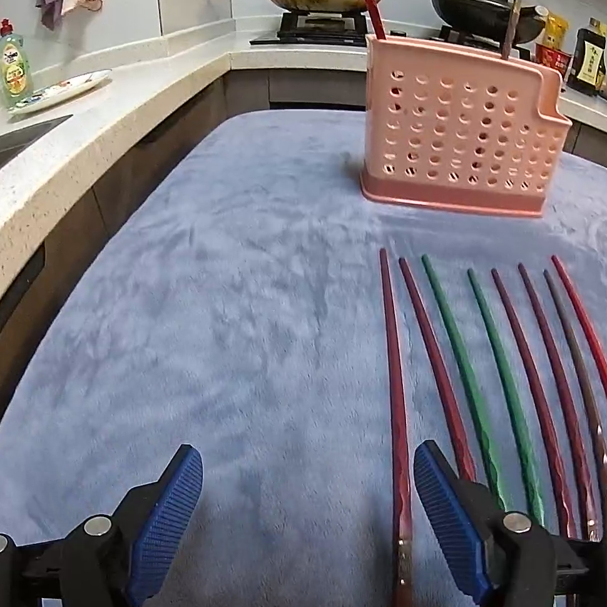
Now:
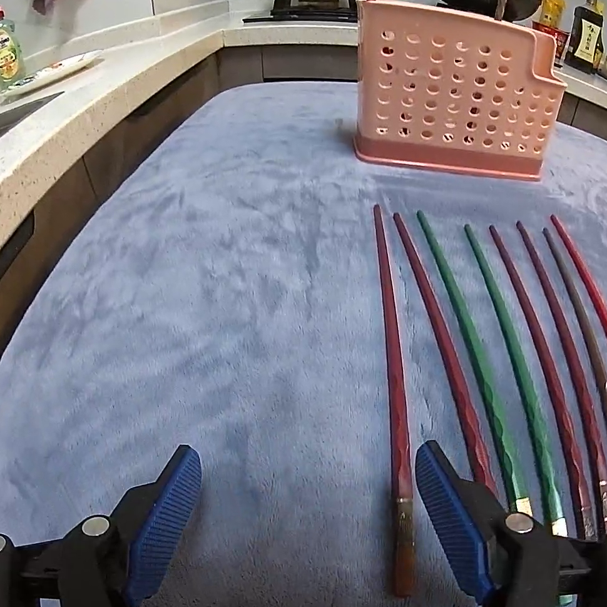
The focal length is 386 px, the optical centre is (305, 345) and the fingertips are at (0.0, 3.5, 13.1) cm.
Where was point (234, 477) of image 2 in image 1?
[247, 519]
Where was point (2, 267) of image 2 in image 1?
[14, 300]
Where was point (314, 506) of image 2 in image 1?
[322, 546]
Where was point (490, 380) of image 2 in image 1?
[488, 427]
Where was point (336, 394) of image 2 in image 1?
[343, 442]
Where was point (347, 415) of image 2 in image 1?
[353, 462]
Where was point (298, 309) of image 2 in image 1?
[307, 357]
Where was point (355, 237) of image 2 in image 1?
[361, 282]
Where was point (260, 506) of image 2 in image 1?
[272, 546]
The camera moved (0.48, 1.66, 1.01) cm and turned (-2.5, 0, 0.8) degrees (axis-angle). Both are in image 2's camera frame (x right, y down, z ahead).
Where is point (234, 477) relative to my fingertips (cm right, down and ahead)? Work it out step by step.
Match in image 1: (247, 519)
Lens distortion: too large to triangulate
Depth ≈ 15.0 cm
Right of the camera ≈ -2.9 cm
Down from the camera ≈ 5.4 cm
Offset = (right, down, depth) − fingertips = (-2.9, 5.4, 15.0) − (0.0, 3.5, 13.1) = (-2.9, 1.9, 1.9) cm
Is that point where the fingertips would close? no
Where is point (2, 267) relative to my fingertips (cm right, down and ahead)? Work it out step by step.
Match in image 1: (14, 300)
Lens distortion: too large to triangulate
Depth ≈ 21.0 cm
Right of the camera ≈ -21.8 cm
Down from the camera ≈ -5.6 cm
Offset = (right, down, depth) − fingertips = (-21.8, -5.6, 21.0) − (0.0, 3.5, 13.1) = (-21.8, -9.1, 7.9) cm
Is that point where the fingertips would close? no
